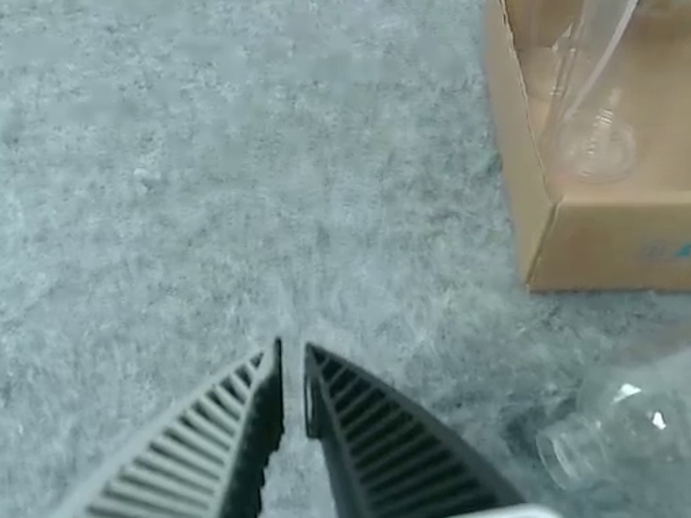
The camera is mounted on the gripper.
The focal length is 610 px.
Say the depth of the grey carpeted table at (122, 132). In millimetres, please. Use a full sentence. Relative to the camera, the grey carpeted table at (122, 132) sits at a depth of 312 millimeters.
Give me the depth of point (561, 147). In millimetres, please. Use a full sentence. Point (561, 147) appears at a camera distance of 283 millimeters.
Who is nearer to the camera, point (319, 109) or point (25, 438)? Use a full sentence. Of point (319, 109) and point (25, 438), the shallower in depth is point (25, 438).
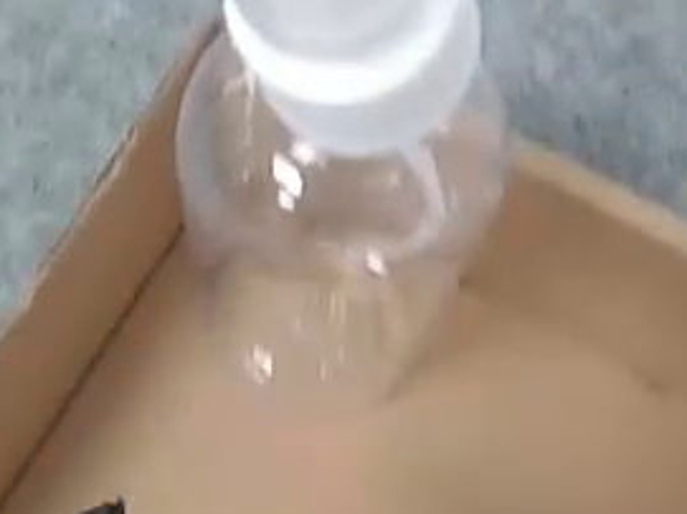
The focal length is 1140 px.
Say the depth of point (523, 92). In millimetres, please. Use a full sentence. Relative to the camera, point (523, 92) sits at a depth of 307 millimeters.
Give me the depth of point (513, 69). In millimetres, please. Use a full sentence. Point (513, 69) appears at a camera distance of 309 millimeters.
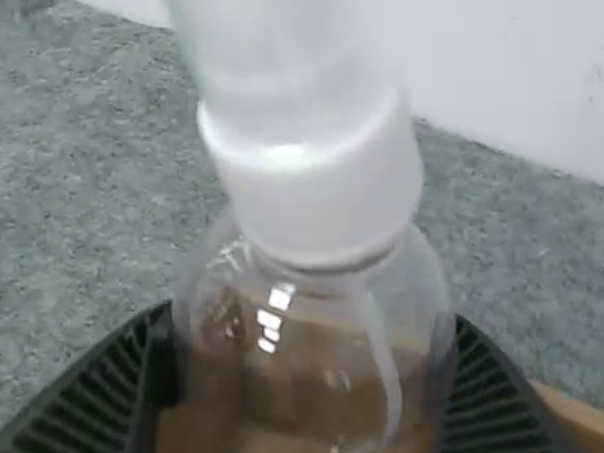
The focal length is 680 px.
Say the depth of the spray-topped bottle at (302, 289). In millimetres, please. Use a full sentence. Relative to the camera, the spray-topped bottle at (302, 289) sits at a depth of 103 millimeters.
Give me the depth of point (300, 169). In millimetres, please. Use a full sentence. Point (300, 169) appears at a camera distance of 88 millimeters.
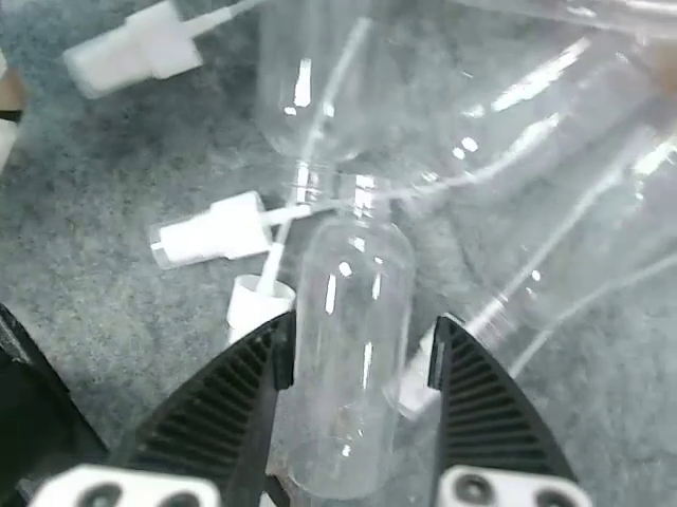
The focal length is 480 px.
Say the depth of point (307, 111). In millimetres, please. Use a full sentence. Relative to the camera, point (307, 111) sits at a depth of 191 millimeters.
Give me the depth of point (550, 231). In millimetres, please. Use a full sentence. Point (550, 231) appears at a camera distance of 205 millimeters.
